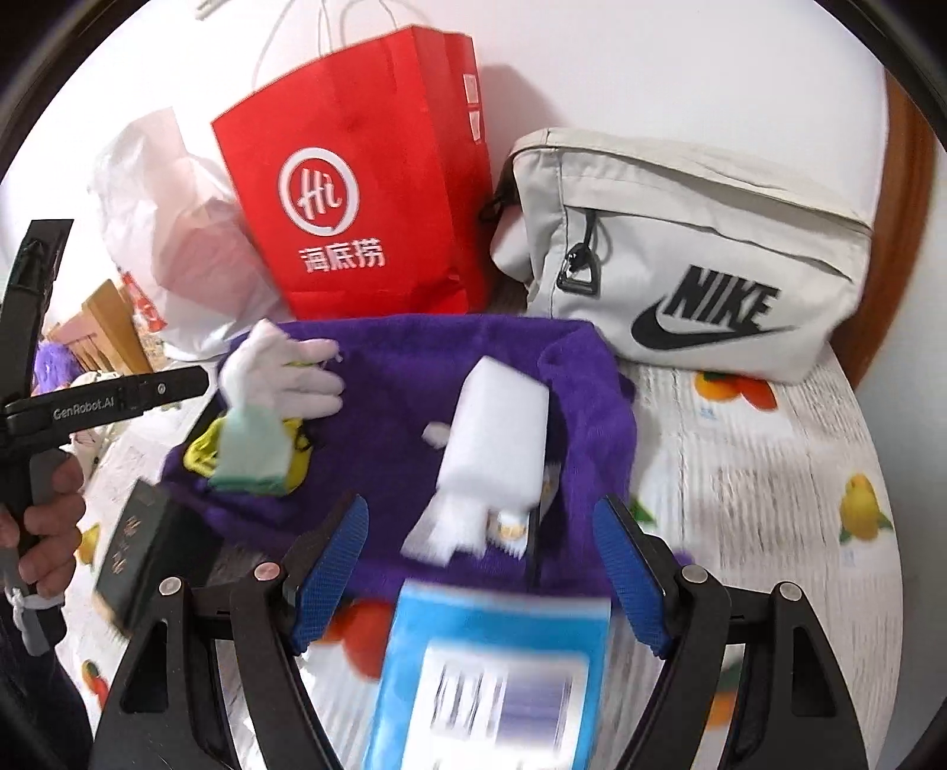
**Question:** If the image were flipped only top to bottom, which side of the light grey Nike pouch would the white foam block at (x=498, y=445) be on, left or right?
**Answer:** left

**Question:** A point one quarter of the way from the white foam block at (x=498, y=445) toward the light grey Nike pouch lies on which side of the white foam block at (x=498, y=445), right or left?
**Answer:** right

